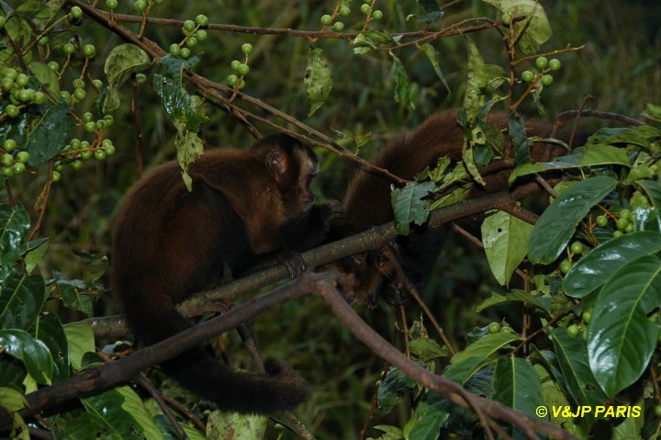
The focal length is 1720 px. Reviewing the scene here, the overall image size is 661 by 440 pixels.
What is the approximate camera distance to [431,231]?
22.8 feet

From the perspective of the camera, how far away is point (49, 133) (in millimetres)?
4233

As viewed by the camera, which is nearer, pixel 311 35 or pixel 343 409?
pixel 311 35

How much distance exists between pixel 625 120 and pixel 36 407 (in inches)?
76.0

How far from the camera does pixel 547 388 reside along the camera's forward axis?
4.33m

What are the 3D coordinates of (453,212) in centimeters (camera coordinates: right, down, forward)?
(36, -2, 512)

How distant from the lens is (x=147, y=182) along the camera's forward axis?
600 centimetres

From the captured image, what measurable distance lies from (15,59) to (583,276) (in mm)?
1890

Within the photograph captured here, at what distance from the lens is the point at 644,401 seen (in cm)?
452

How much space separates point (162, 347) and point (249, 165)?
11.5ft

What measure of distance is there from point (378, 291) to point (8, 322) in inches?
152

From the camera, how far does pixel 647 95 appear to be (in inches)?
409

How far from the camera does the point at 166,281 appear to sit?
565 centimetres

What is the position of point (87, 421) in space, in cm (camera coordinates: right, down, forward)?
(-54, 45, 383)

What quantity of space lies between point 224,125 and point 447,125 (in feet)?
14.9

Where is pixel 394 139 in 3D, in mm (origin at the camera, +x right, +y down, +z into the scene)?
(269, -341, 7270)

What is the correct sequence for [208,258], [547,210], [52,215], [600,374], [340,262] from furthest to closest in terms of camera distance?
[52,215] → [340,262] → [208,258] → [547,210] → [600,374]

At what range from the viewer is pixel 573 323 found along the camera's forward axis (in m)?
4.11

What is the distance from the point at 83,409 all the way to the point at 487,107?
4.07 feet

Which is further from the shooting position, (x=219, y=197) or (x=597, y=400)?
(x=219, y=197)

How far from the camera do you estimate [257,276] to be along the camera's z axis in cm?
546

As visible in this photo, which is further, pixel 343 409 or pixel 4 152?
pixel 343 409

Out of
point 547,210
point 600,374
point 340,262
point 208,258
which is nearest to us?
point 600,374
